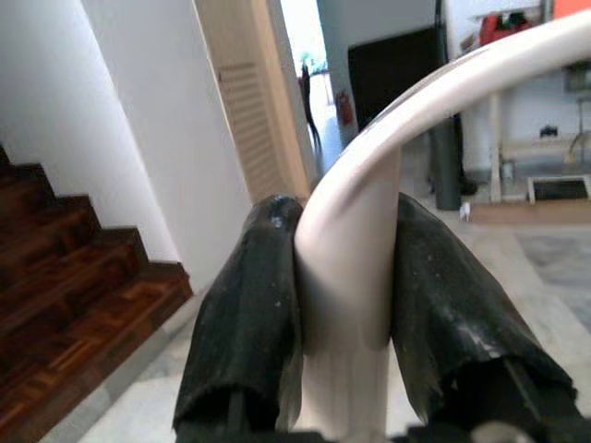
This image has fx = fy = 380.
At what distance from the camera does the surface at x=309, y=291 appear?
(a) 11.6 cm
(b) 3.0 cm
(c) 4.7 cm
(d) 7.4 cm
d

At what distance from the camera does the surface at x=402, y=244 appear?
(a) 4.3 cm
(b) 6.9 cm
b

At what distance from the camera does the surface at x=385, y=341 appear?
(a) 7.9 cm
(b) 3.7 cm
a

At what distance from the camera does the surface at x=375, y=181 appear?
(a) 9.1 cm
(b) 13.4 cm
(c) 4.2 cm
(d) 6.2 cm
d

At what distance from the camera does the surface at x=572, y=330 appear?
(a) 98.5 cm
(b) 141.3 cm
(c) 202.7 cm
a

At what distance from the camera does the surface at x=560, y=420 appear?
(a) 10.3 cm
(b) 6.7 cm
b

